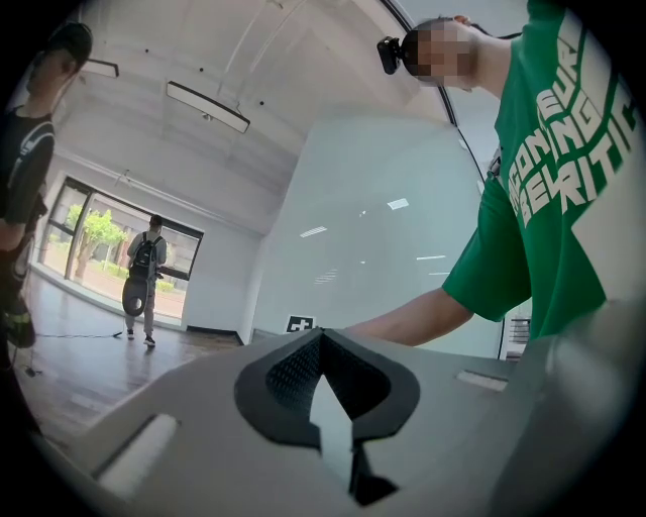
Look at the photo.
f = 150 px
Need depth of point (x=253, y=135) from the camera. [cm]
196.1 cm
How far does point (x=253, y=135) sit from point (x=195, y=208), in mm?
1534 mm
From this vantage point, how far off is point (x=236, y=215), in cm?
249.2 cm
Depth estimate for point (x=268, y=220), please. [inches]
112.0 in
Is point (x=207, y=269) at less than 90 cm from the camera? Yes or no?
No
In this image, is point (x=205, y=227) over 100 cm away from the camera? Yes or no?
Yes
